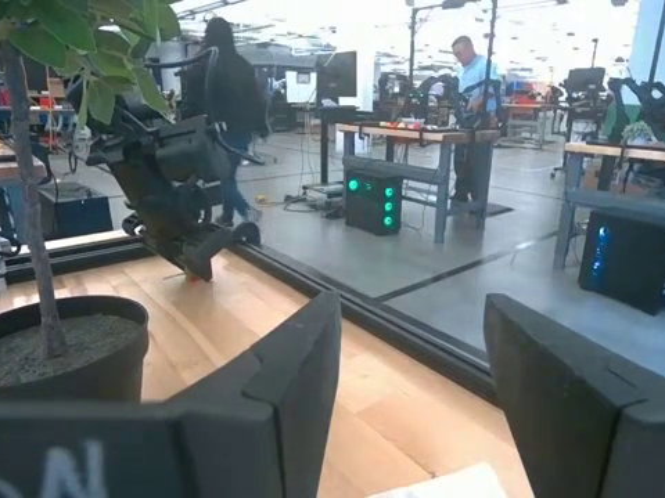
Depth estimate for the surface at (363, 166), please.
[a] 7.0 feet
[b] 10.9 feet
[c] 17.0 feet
[b]
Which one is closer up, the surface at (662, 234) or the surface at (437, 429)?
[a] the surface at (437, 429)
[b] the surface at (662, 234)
[a]
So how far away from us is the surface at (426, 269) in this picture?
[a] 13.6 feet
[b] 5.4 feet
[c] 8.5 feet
[c]
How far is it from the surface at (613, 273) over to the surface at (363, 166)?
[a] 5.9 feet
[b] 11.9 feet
[a]
